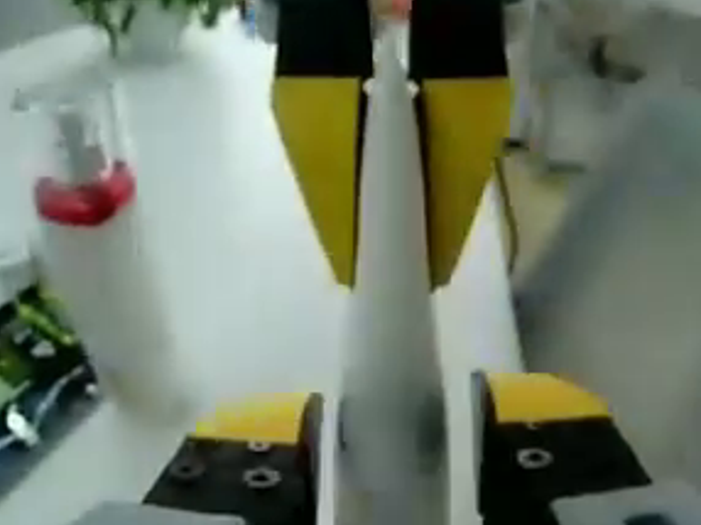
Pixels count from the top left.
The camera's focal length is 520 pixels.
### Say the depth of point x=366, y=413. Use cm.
10.8 centimeters.

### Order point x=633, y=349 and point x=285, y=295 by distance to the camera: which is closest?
Point x=633, y=349.

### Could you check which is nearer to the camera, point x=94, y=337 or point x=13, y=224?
Point x=94, y=337.

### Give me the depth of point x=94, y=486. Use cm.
21.0 centimeters.

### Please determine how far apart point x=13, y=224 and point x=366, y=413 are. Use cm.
42.3 centimeters.

